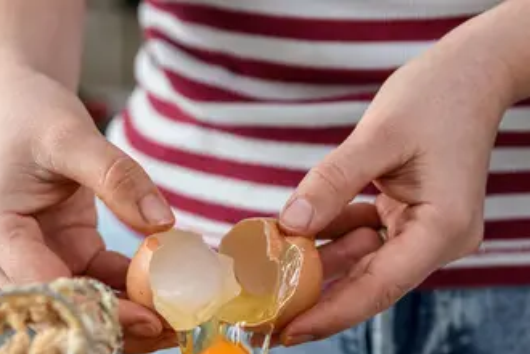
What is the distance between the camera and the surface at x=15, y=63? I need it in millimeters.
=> Roughly 1112 millimeters.
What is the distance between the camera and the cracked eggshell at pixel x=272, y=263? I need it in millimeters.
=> Roughly 1006 millimeters.
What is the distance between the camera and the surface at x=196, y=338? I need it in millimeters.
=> Roughly 1008 millimeters.
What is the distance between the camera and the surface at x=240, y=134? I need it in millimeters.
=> Roughly 1155 millimeters.
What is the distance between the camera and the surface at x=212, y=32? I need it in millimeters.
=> Roughly 1154 millimeters.
